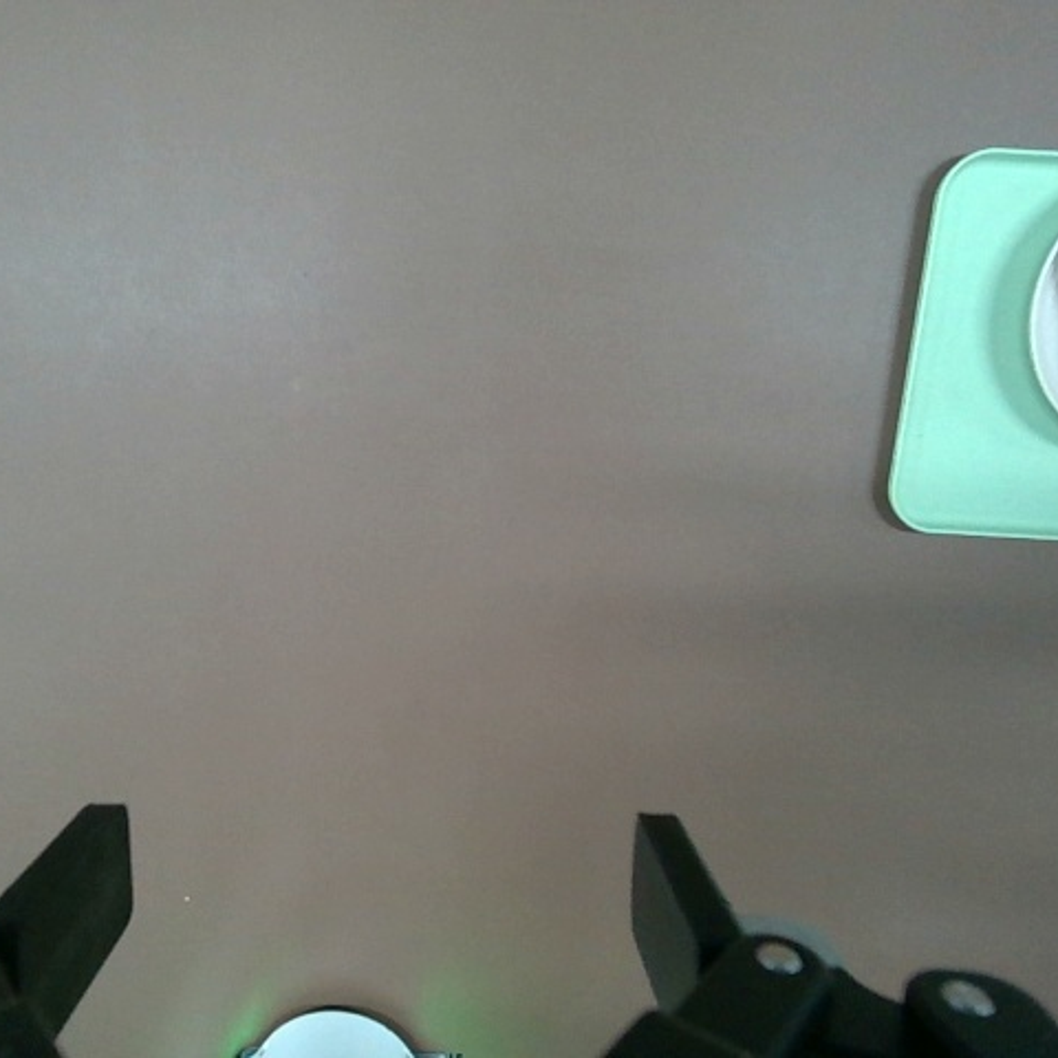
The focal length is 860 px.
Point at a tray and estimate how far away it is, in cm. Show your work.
Position in the image: (990, 463)
Edges: (1011, 537), (1031, 149)
Apparent size = √((1031 - 1011)² + (537 - 149)²) = 389 px
Physical size ≈ 26.7 cm
Depth = focal length · physical size / apparent size = 860 · 26.7 / 389 = 59.0 cm
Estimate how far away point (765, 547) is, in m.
0.637
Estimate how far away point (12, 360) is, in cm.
62.5
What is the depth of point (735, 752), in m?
0.669
